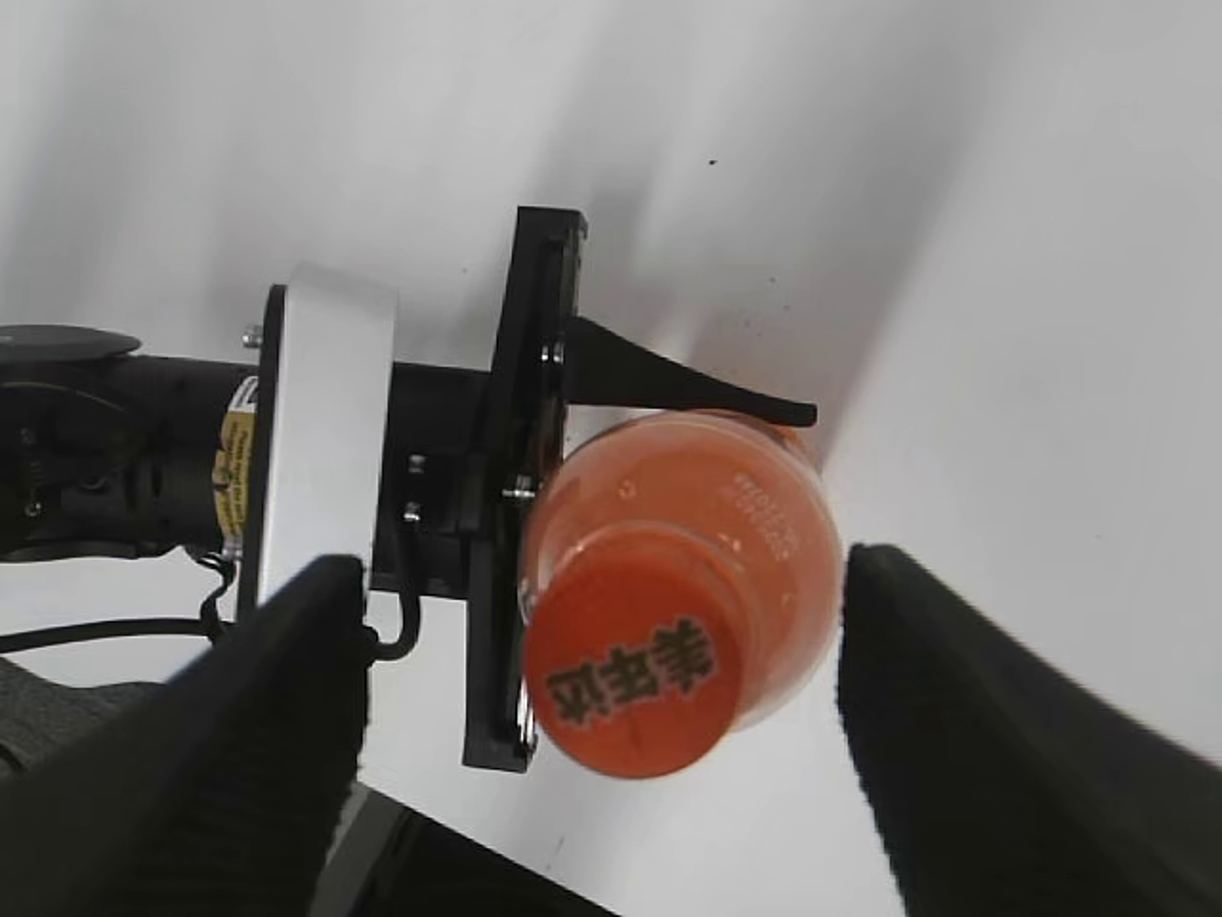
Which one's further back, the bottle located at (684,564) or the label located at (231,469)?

label

